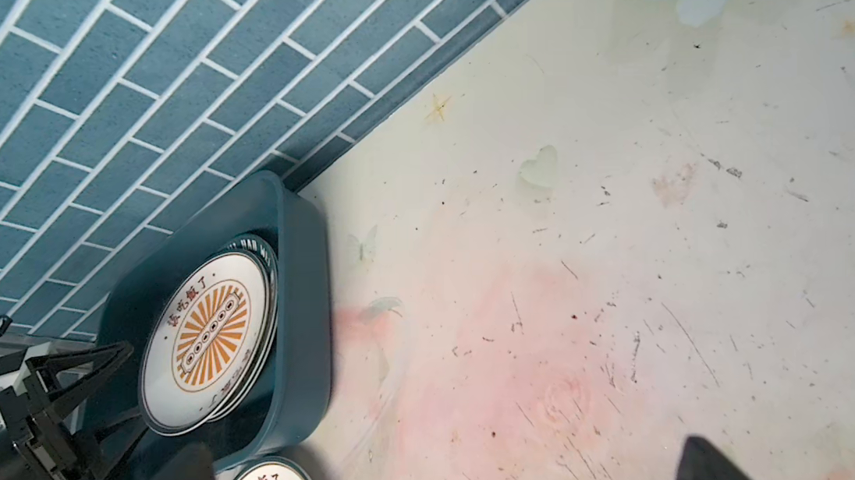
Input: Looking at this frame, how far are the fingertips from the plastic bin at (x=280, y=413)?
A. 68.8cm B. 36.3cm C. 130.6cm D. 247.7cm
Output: B
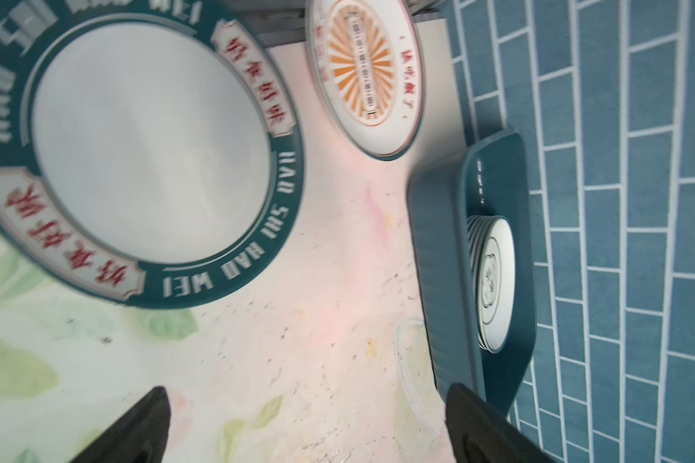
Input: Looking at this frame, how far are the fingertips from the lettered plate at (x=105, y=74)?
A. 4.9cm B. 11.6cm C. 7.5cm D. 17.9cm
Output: D
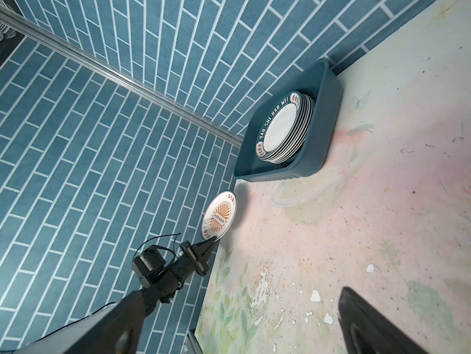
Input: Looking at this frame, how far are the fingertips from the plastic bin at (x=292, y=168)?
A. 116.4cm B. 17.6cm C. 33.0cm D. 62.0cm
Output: C
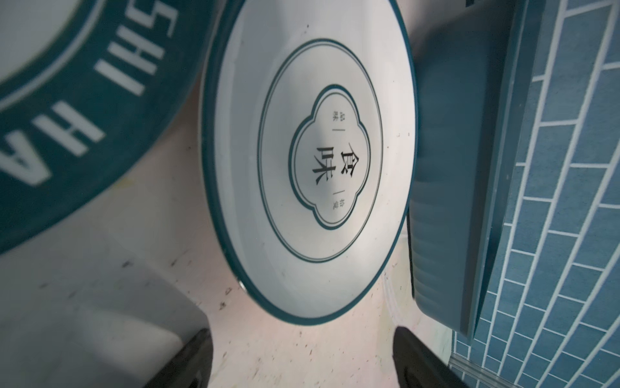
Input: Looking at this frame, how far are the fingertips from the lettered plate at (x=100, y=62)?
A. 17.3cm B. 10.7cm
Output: B
